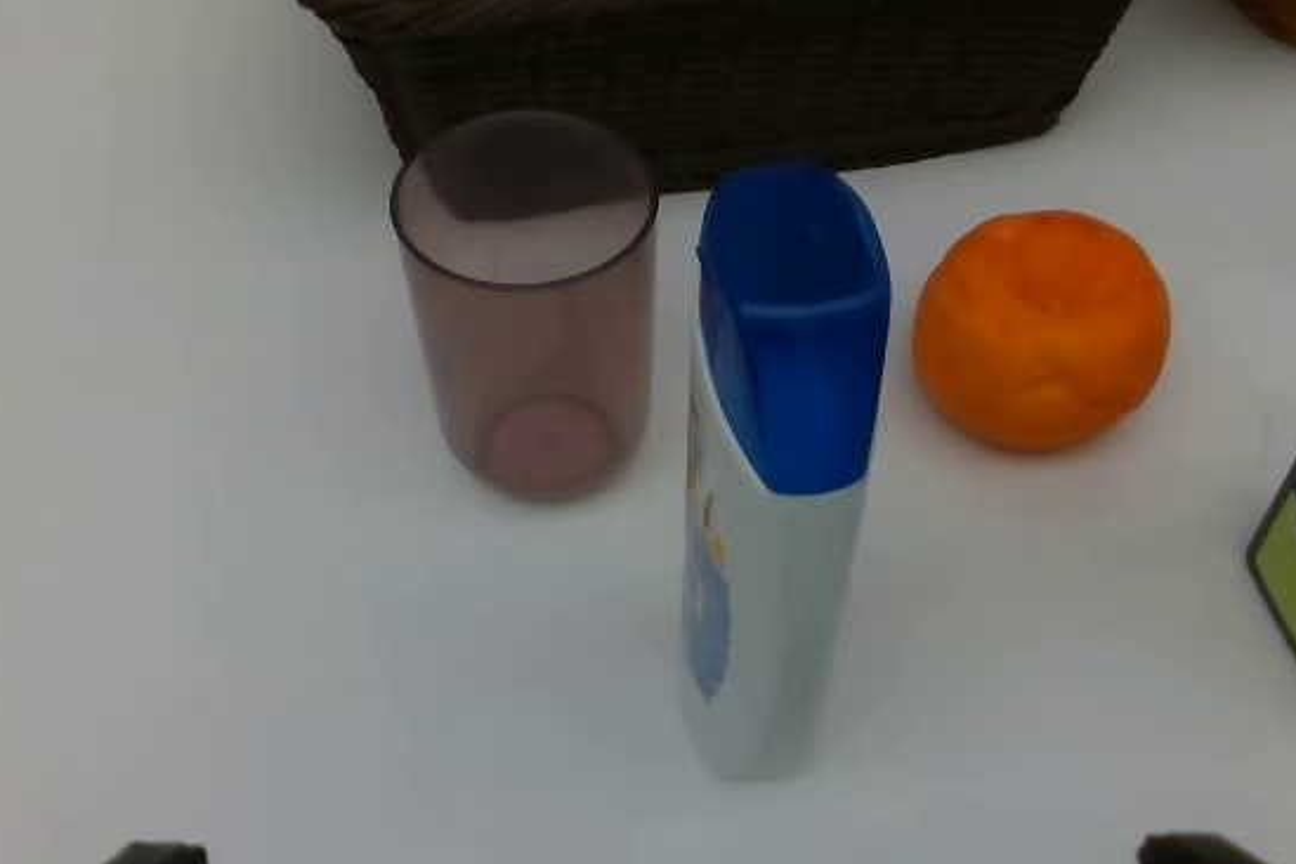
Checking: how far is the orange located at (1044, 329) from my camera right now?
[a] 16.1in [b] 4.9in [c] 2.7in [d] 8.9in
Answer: [a] 16.1in
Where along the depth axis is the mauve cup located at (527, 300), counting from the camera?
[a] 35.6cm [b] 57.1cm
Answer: [a] 35.6cm
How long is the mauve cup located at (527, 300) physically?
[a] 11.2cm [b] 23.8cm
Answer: [a] 11.2cm
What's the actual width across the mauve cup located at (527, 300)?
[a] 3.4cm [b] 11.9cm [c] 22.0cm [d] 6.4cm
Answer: [d] 6.4cm
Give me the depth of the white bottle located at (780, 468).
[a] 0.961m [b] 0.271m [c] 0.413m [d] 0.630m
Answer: [b] 0.271m
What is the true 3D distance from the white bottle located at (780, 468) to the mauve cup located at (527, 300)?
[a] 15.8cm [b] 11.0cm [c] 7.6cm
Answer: [b] 11.0cm
